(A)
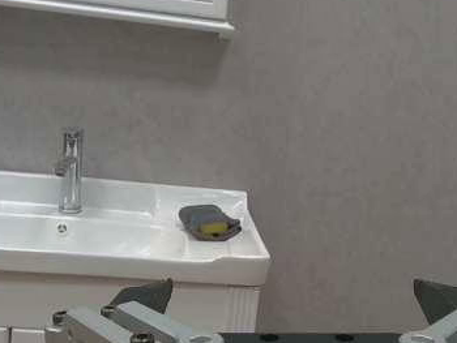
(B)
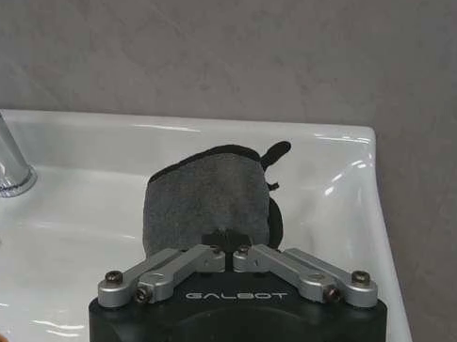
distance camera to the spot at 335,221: 0.4 m.
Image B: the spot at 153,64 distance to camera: 0.4 m.
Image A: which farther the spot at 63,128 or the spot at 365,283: The spot at 365,283.
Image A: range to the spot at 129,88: 1.2 m.
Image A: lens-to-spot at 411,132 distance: 1.3 m.
